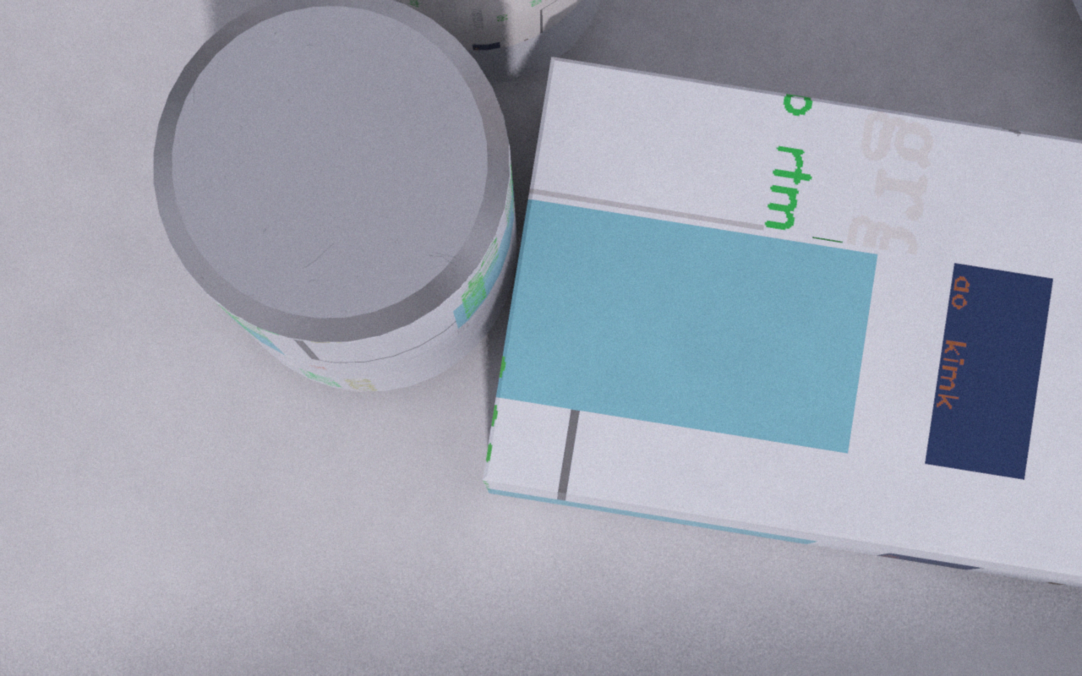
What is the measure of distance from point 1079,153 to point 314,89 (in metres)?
0.162

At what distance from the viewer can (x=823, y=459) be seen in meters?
0.565

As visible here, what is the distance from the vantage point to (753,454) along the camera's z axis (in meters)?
0.565

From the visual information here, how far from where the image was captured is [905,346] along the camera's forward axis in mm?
567

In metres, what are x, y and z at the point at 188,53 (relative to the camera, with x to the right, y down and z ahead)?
(-0.081, -0.065, 0.638)

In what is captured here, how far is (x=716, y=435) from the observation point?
0.565 m

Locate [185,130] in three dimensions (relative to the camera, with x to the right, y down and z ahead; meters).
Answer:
(-0.065, -0.038, 0.513)

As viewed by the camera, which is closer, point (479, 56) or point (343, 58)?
point (343, 58)

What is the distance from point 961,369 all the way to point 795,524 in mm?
46

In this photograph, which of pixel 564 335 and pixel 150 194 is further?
pixel 150 194

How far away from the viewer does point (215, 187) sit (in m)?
0.512

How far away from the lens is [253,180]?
20.15 inches

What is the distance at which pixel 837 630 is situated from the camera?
0.625 m

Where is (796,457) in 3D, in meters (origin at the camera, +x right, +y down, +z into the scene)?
(0.052, 0.024, 0.565)

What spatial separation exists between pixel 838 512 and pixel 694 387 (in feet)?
0.126

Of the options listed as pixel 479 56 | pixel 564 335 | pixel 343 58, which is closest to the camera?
pixel 343 58

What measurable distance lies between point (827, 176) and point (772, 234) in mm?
17

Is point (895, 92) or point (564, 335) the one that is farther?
point (895, 92)

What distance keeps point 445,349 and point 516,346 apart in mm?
24

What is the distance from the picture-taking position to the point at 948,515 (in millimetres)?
564

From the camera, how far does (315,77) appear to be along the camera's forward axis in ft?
1.685

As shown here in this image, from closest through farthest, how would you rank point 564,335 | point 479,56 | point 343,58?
point 343,58 → point 564,335 → point 479,56

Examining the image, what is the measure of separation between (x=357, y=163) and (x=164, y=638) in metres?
0.159
